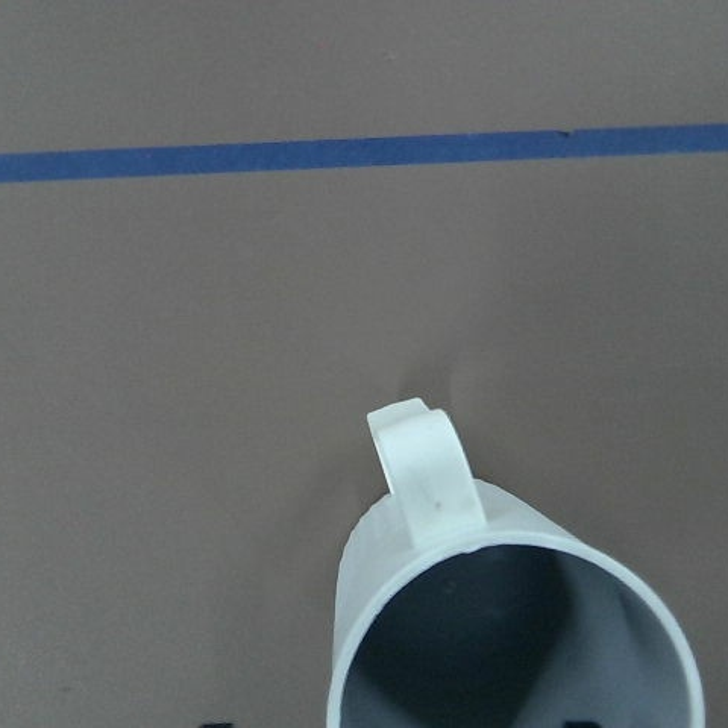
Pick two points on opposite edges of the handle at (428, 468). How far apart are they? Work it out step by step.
Actual size ≈ 1.9 cm
Edge pixels: (388, 482), (465, 456)
Size in the image = √((465 − 388)² + (482 − 456)²) = 81 px
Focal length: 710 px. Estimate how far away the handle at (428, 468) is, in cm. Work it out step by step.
Distance from the camera = focal length × actual size ÷ size in the image = 710 × 1.9 ÷ 81 = 16.7 cm
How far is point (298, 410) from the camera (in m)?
0.246
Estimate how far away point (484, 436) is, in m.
0.247
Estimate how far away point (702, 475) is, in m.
0.248
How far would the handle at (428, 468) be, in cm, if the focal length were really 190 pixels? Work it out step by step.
Distance from the camera = focal length × actual size ÷ size in the image = 190 × 1.9 ÷ 81 = 4.5 cm
